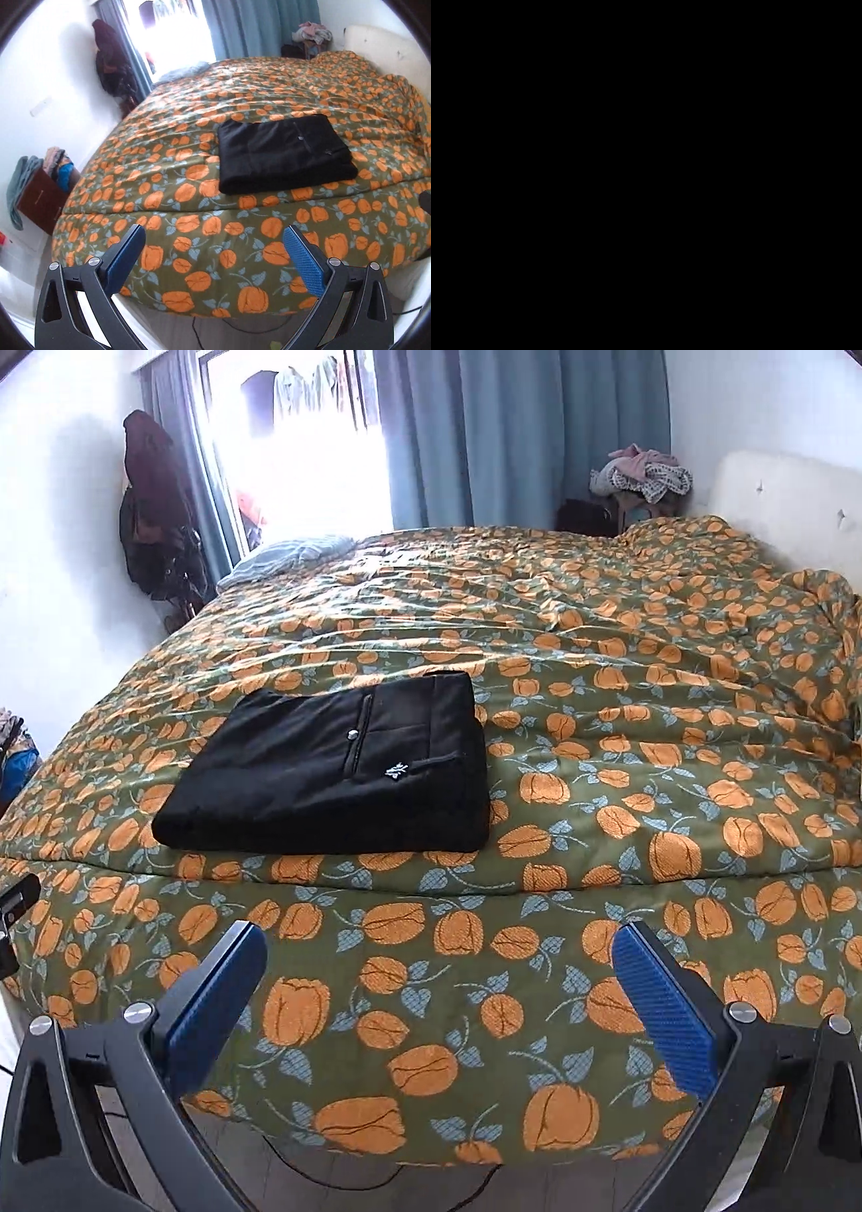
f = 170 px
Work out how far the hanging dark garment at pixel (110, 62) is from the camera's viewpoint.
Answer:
I'd say 148 cm.
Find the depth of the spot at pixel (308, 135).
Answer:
Somewhere near 34 cm.
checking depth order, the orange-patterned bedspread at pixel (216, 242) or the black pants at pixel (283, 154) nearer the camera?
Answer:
The orange-patterned bedspread is nearer.
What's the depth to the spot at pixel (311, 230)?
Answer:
I'd estimate 22 cm.
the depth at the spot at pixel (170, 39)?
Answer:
Depth: 198 cm.
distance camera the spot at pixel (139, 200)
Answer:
Estimated at 36 cm.
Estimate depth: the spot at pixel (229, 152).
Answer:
It's roughly 37 cm from the lens.
